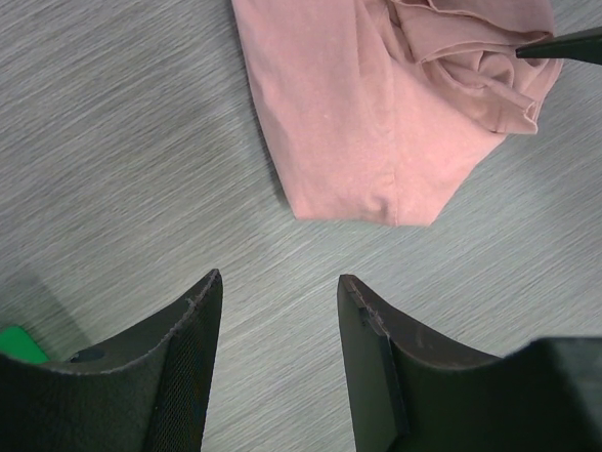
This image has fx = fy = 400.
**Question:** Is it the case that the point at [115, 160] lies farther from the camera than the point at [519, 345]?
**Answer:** no

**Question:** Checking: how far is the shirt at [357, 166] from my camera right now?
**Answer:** about 25.6 cm

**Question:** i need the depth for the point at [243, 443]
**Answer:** about 33.3 cm

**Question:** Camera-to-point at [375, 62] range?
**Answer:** about 23.8 cm

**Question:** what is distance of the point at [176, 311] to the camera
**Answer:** about 10.3 cm

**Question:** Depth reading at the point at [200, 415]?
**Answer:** about 10.7 cm

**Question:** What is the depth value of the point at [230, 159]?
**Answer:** about 29.1 cm

